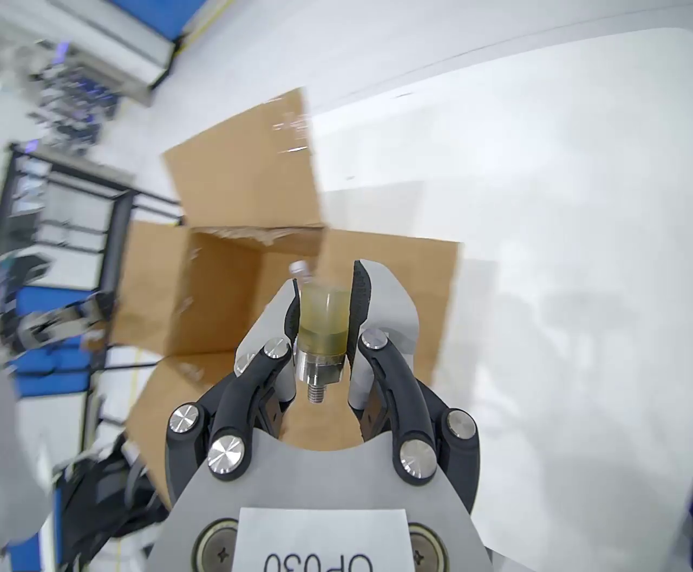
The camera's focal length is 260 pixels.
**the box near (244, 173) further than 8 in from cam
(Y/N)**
Y

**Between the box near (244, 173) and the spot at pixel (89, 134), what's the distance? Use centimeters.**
approx. 483.4 cm

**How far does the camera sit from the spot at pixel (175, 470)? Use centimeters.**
approx. 6.1 cm

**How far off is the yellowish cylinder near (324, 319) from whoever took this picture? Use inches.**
approx. 4.3 in

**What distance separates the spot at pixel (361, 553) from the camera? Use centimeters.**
approx. 4.4 cm

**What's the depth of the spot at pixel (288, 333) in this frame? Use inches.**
approx. 4.0 in

